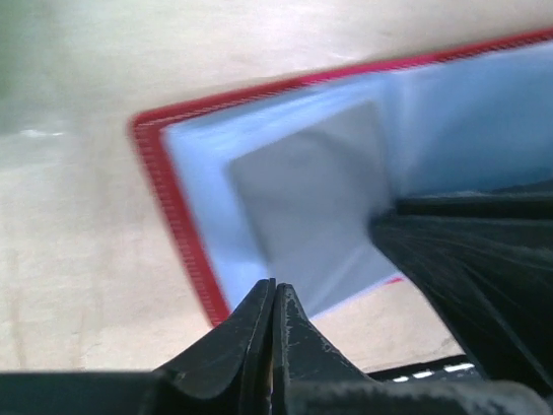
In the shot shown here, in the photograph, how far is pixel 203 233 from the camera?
0.548 ft

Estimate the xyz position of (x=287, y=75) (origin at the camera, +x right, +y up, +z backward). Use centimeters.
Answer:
(0.4, 4.3, -14.2)

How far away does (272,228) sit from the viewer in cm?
15.9

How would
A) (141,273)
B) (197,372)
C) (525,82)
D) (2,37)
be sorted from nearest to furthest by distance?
(197,372)
(2,37)
(525,82)
(141,273)

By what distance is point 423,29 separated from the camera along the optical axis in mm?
140

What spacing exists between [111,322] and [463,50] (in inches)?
6.96

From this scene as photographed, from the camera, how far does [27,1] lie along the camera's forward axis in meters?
0.121

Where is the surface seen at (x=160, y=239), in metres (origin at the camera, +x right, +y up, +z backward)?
(-0.045, -0.013, -0.172)

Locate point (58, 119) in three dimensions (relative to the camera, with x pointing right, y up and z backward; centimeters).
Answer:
(-6.8, 2.8, -14.0)

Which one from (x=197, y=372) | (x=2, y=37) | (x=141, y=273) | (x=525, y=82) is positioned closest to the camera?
(x=197, y=372)

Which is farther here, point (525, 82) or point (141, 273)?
point (141, 273)

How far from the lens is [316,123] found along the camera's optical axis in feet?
0.473

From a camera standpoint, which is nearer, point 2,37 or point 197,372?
point 197,372

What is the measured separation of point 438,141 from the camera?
15.5cm

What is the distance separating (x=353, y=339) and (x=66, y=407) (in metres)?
0.209

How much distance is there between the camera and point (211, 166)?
0.145 metres

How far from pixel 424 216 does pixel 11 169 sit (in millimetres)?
142

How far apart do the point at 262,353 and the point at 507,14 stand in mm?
134

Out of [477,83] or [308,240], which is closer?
[477,83]

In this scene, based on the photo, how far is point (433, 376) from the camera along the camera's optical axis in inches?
9.90

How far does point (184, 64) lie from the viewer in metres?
0.136

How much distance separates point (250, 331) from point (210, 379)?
0.089ft

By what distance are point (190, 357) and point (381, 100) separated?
10.3cm
